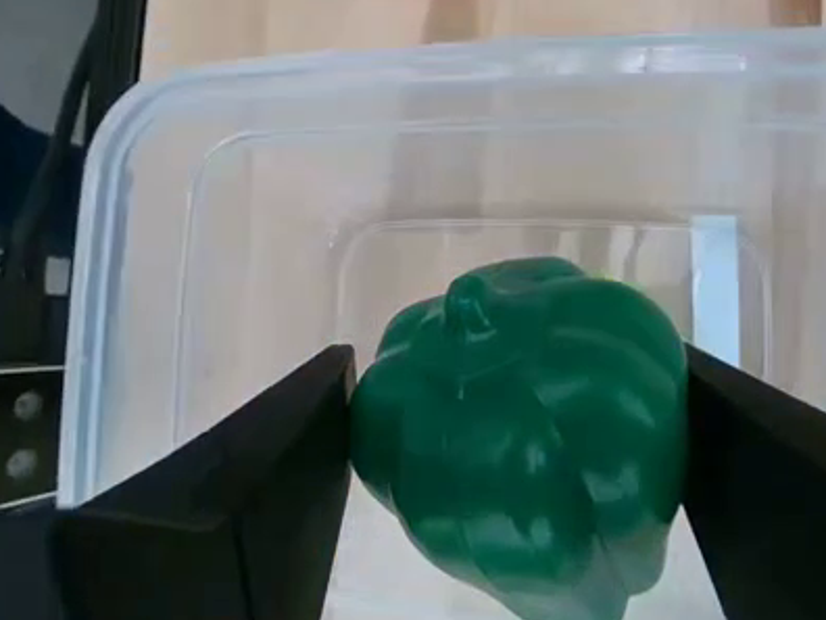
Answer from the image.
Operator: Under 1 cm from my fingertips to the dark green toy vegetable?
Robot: No
